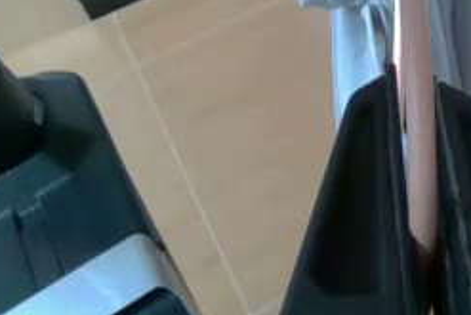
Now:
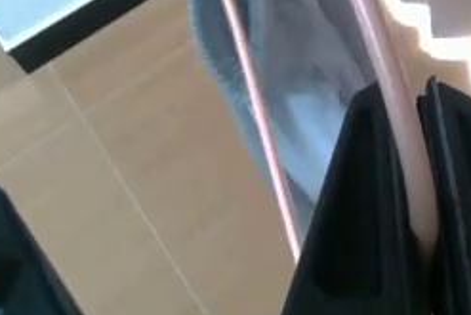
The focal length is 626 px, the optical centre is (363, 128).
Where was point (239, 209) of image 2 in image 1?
[272, 171]
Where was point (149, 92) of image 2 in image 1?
[204, 52]
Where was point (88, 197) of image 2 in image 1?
[132, 140]
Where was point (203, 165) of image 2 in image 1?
[244, 126]
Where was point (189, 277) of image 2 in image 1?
[216, 228]
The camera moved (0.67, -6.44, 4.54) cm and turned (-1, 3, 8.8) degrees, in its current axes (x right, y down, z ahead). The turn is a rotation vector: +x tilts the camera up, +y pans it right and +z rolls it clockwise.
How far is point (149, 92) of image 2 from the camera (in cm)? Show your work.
Match in image 1: (204, 52)
Lens distortion: small
Without the rotation = (204, 52) rotated by (1, -3, -8.8) degrees = (158, 68)
Shift in y = 68 - 92 = -24 px
Pixels from centre = 68 - 128 = -60 px
Depth = (focal length * move down - pixels from centre * move ahead) / shift = (626 * (-6.44) - (-60) * 4.54) / (-24) = (-4031.44 - (-272.4)) / (-24) = -3759.04 / (-24) = 156.6 cm
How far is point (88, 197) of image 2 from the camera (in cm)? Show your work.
Match in image 1: (132, 140)
Lens distortion: small
Without the rotation = (132, 140) rotated by (1, -3, -8.8) degrees = (98, 168)
Shift in y = 168 - 197 = -29 px
Pixels from centre = 168 - 128 = 40 px
Depth = (focal length * move down - pixels from centre * move ahead) / shift = (626 * (-6.44) - 40 * 4.54) / (-29) = (-4031.44 - 181.6) / (-29) = -4213.04 / (-29) = 145.3 cm
